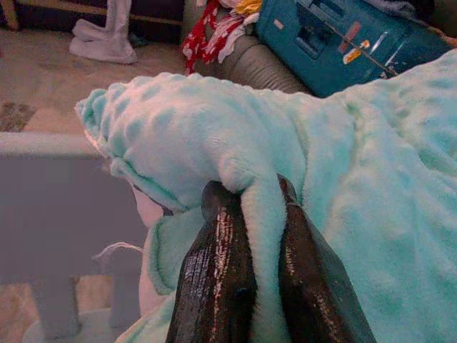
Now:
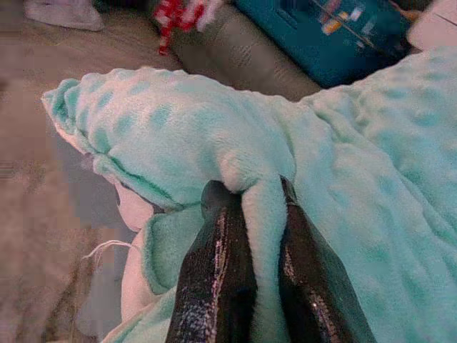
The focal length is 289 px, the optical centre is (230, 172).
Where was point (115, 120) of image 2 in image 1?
moved
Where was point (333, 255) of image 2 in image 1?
on the gripper
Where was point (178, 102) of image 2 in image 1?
moved
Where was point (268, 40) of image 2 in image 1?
[285, 71]
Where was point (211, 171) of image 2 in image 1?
moved
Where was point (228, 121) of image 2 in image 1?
moved
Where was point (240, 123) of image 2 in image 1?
moved
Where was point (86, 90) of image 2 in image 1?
moved
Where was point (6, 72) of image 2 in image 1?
[36, 100]
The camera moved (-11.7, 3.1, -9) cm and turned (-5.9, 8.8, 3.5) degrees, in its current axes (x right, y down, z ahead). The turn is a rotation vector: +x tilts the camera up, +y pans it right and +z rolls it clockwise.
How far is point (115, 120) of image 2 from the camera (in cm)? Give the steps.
Same point in image 1: it moved, so can't triangulate
Depth by eye ~ 12.3 cm
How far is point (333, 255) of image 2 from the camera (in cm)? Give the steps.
Same point in image 1: it moves with the camera, so can't triangulate
Depth by eye ~ 6.8 cm
